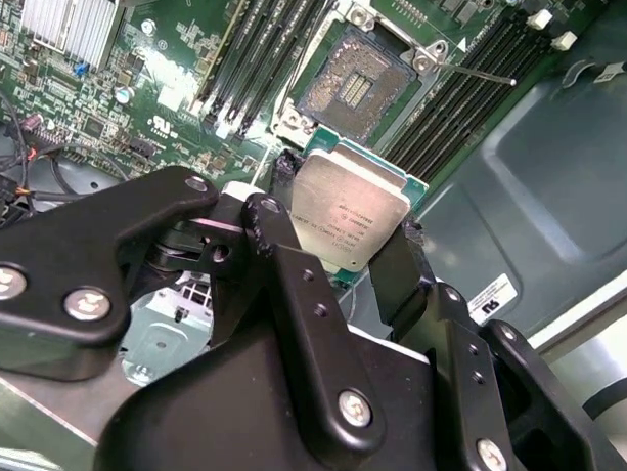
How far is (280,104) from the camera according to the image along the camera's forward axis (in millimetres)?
255

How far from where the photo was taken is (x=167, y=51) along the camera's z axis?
0.783 ft

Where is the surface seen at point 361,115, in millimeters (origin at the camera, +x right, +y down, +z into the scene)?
(31, -77, 257)

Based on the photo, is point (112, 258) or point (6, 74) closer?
point (112, 258)

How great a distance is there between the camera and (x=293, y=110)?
0.835ft

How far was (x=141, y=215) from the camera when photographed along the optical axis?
8.5cm

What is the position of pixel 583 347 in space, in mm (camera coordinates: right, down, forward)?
(221, 92, 328)

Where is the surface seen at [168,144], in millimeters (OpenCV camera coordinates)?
(-98, -61, 273)

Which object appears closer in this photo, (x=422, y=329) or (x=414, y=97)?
(x=422, y=329)

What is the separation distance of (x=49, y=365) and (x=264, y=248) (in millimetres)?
48

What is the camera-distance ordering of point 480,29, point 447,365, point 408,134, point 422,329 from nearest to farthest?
point 447,365, point 422,329, point 480,29, point 408,134

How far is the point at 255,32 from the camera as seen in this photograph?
0.230 m

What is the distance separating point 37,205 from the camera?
0.886ft

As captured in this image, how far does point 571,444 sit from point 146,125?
27.0cm

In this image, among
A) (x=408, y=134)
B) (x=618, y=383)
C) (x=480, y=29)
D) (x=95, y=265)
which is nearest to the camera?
(x=95, y=265)

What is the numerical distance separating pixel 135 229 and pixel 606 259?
17.2cm

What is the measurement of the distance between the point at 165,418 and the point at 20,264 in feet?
0.106

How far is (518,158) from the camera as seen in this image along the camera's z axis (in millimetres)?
237

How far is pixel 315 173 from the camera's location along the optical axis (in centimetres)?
14.1

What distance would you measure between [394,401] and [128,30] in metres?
0.248

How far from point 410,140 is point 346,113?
47 mm

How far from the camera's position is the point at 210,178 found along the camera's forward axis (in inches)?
11.31

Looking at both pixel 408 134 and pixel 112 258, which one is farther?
pixel 408 134
